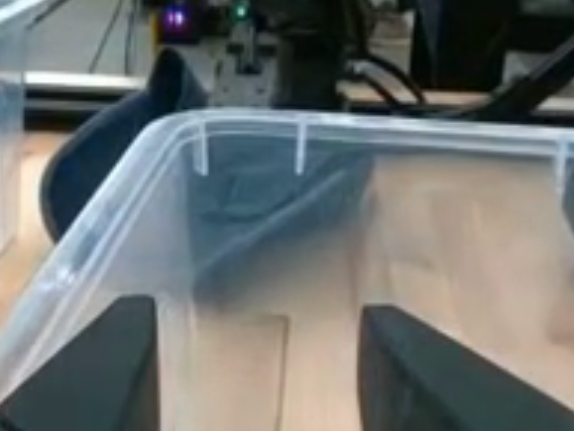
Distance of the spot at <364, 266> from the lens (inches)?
Its depth is about 14.1 in.
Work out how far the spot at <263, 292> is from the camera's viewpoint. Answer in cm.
It's about 36.3 cm away.
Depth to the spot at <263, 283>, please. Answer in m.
0.362 m from the camera.
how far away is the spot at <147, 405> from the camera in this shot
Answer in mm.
Estimated at 89 mm.
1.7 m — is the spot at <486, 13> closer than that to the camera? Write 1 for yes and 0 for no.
1
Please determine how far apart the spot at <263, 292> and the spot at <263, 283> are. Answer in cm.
Estimated: 0.4 cm.
